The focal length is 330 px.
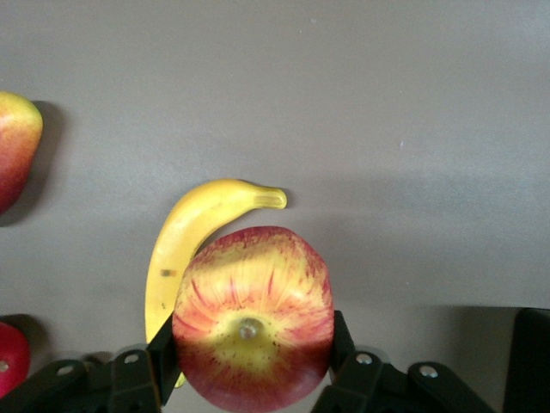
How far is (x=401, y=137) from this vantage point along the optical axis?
0.29 m

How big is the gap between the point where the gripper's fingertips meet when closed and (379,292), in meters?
0.17

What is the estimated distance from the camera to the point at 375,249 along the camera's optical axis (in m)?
0.29

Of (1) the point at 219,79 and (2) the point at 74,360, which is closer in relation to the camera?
(2) the point at 74,360

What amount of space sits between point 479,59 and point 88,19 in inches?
13.32

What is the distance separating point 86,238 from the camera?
297 mm

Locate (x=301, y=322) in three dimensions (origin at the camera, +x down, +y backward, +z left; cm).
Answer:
(4.0, -11.9, -0.8)

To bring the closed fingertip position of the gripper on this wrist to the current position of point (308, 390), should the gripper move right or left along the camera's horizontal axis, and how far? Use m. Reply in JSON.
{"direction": "right", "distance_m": 0.022}

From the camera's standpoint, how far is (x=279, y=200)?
26.9 cm

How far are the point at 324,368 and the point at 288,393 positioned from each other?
0.02 metres

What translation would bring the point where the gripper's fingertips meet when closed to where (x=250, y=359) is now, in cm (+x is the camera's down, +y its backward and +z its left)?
(-0.8, 4.3, 0.0)

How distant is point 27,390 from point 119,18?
0.29m

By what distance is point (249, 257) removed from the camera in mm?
125

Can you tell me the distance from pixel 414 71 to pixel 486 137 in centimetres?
8.5

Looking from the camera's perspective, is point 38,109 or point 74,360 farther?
point 38,109

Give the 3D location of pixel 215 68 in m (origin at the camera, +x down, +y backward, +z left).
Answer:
(-0.122, -0.286, 0.054)

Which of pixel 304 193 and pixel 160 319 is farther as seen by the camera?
pixel 304 193

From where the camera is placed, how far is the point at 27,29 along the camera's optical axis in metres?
0.28

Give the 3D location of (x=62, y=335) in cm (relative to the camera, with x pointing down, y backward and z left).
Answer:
(11.6, -30.4, 19.9)

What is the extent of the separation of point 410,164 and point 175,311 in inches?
9.30

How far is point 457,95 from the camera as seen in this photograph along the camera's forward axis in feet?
0.93

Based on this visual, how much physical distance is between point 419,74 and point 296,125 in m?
0.12

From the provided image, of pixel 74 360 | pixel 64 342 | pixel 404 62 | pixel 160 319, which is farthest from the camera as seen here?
pixel 64 342

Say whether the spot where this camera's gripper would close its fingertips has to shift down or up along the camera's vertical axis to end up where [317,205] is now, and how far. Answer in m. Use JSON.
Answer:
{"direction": "up", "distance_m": 0.067}

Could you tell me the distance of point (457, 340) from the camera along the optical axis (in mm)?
301

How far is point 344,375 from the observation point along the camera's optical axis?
0.340ft

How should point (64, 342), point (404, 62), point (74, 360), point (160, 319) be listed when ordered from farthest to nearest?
point (64, 342)
point (404, 62)
point (160, 319)
point (74, 360)
